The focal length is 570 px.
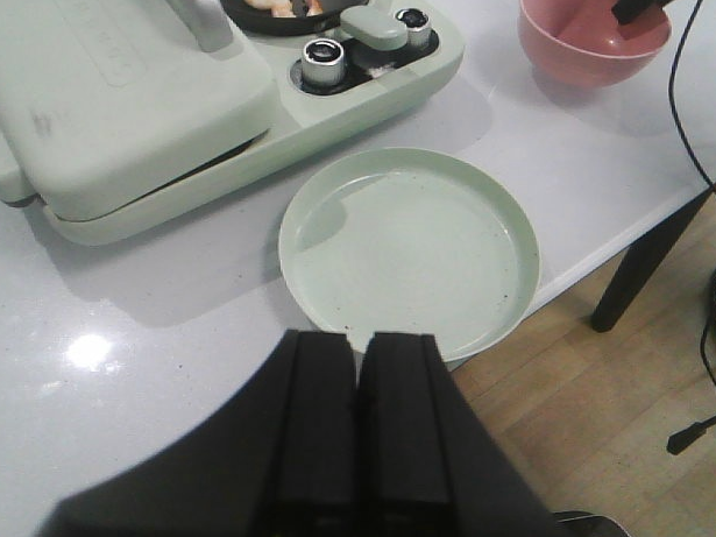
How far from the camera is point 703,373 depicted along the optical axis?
126.5 centimetres

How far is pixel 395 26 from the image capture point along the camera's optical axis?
405 millimetres

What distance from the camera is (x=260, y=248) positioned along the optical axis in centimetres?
41.9

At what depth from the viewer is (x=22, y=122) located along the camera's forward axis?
1.142ft

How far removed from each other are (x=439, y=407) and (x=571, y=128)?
1.557 feet

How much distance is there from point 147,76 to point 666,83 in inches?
18.52

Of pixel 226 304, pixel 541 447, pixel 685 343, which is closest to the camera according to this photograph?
pixel 226 304

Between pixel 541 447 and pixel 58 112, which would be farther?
pixel 541 447

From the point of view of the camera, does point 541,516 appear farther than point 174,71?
No

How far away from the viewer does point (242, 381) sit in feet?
1.202

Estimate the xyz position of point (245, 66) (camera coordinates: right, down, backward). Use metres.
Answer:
(-0.073, -0.130, -0.366)

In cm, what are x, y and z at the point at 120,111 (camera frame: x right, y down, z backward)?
(-14.6, -9.7, -35.1)

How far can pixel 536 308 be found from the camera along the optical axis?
1.333 feet

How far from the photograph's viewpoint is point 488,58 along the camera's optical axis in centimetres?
55.2

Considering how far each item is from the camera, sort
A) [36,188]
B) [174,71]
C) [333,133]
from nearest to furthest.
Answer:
[36,188], [174,71], [333,133]

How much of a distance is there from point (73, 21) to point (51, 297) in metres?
0.188

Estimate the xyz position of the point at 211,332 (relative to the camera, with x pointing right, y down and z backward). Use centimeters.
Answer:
(-9.7, 4.2, -38.3)

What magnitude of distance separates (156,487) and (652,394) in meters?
1.355

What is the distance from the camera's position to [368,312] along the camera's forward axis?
391 millimetres

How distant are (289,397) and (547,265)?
1.206 ft

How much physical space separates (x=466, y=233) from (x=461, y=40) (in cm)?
17.1

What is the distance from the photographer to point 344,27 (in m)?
0.429

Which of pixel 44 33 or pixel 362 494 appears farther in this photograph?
pixel 44 33
